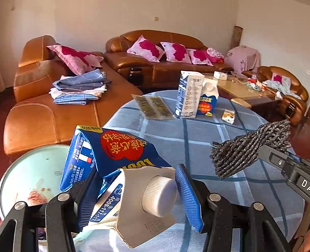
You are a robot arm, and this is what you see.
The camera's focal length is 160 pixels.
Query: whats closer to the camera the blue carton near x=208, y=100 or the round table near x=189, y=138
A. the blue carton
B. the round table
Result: B
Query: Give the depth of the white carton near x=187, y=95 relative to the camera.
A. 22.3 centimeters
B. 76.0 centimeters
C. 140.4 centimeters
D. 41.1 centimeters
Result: D
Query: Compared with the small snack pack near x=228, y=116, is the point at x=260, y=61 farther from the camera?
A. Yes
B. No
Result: A
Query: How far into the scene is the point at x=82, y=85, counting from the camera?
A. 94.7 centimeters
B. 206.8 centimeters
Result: A
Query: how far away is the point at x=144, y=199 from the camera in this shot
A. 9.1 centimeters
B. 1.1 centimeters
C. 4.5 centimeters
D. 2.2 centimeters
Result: A
